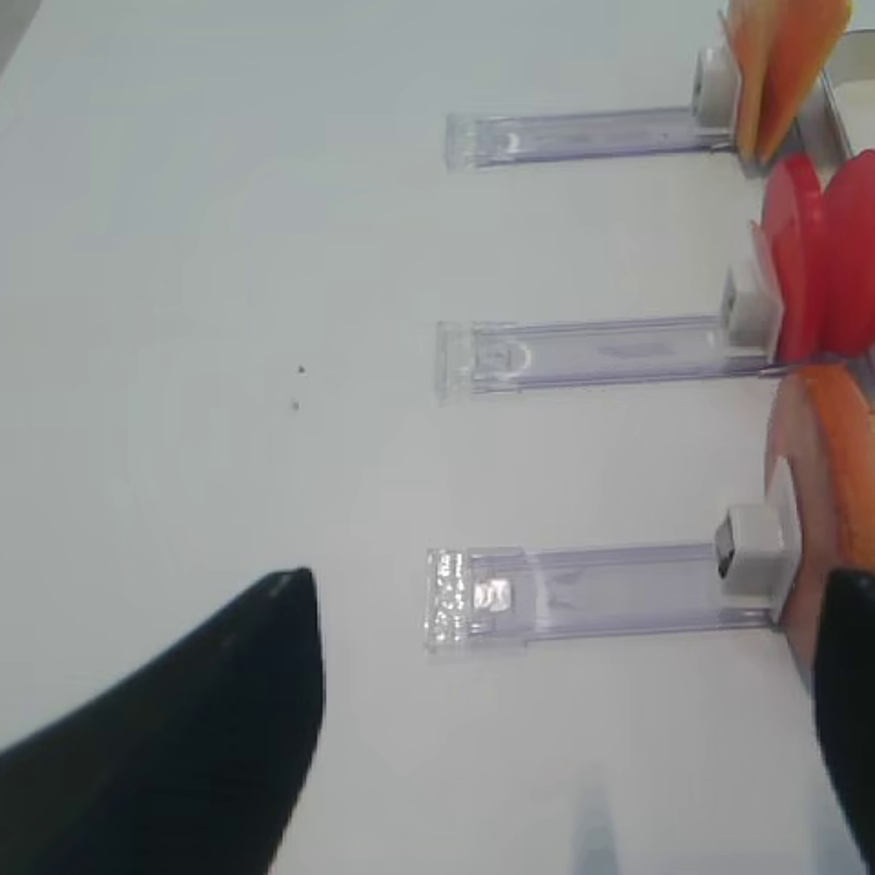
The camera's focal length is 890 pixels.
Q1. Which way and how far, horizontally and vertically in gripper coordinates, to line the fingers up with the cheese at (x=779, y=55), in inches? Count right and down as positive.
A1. 4.2, -2.6

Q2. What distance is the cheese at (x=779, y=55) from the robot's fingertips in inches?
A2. 14.9

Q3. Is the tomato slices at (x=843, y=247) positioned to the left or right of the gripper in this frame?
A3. right

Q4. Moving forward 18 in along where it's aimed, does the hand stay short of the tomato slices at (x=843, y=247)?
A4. nope

